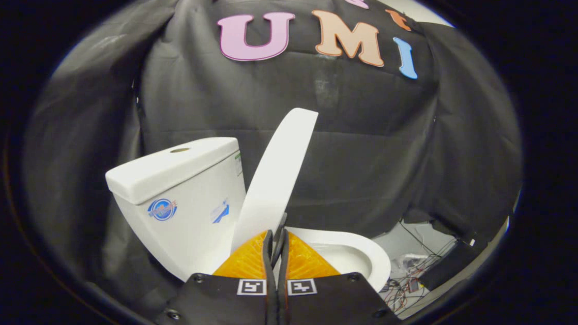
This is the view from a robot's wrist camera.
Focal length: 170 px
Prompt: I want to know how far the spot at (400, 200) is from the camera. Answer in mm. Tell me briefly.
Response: About 823 millimeters.

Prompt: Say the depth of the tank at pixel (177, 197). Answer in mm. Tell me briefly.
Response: The camera is 219 millimeters from the tank at pixel (177, 197).

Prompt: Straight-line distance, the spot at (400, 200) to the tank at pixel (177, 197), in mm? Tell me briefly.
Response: About 1051 millimeters, straight-line.

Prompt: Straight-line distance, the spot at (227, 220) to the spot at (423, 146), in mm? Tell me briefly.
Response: My estimate is 1052 millimeters.

